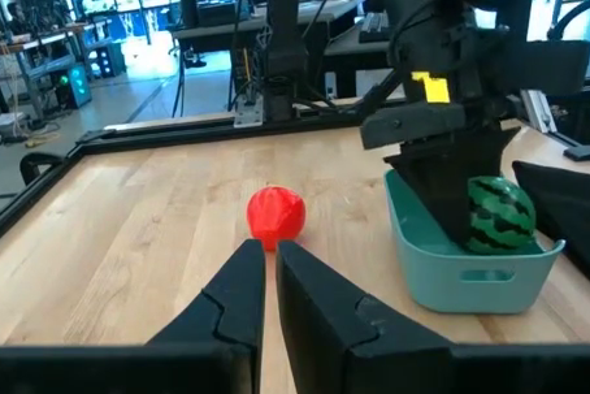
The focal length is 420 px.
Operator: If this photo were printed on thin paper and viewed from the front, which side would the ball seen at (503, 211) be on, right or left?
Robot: right
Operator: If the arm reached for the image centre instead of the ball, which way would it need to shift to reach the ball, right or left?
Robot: right
